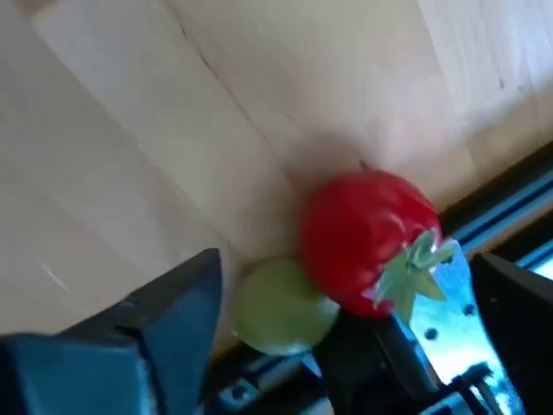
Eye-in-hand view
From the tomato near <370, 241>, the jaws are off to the left as seen in the photo.
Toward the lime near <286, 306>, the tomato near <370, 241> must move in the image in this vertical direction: down.
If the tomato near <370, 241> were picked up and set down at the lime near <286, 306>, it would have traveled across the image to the left.
